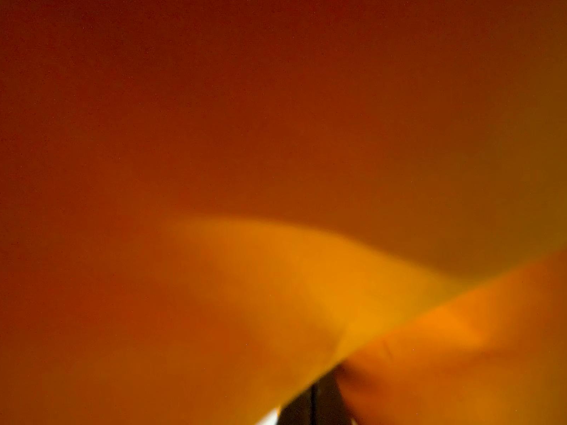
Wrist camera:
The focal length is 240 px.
The distance between the lens and the spot at column 300, row 391 is 69 millimeters.
Measured from the camera, the spot at column 320, row 390 is 69 millimeters away.
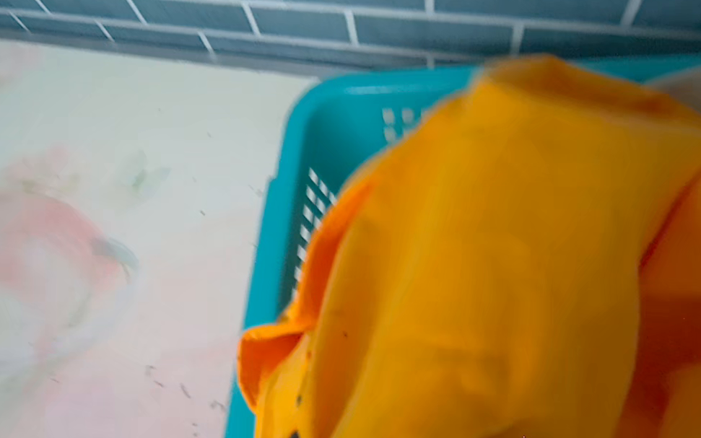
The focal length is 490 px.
The distance between the lens and the spot at column 325, row 134 is 280 millimeters.
Measured from the camera, the spot at column 595, row 53 is 342 millimeters away.
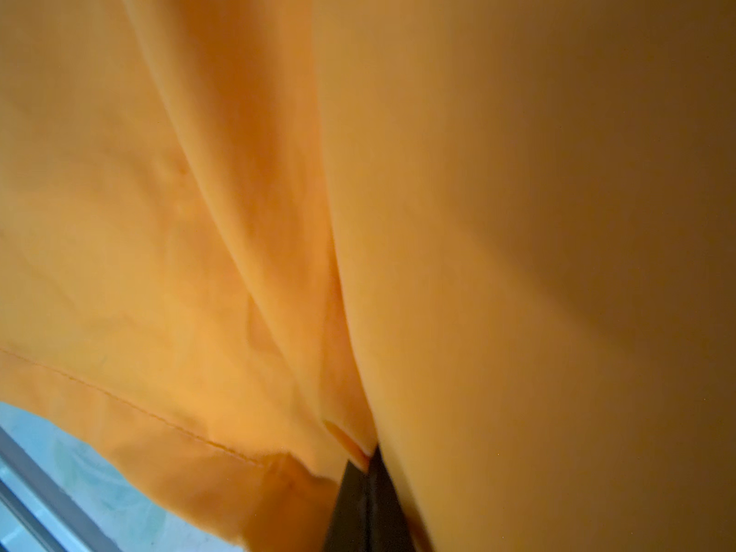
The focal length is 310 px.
The distance between the lens and the spot at column 119, row 149 is 100 millimeters.
Measured from the camera, the spot at column 159, row 218 is 100 millimeters away.
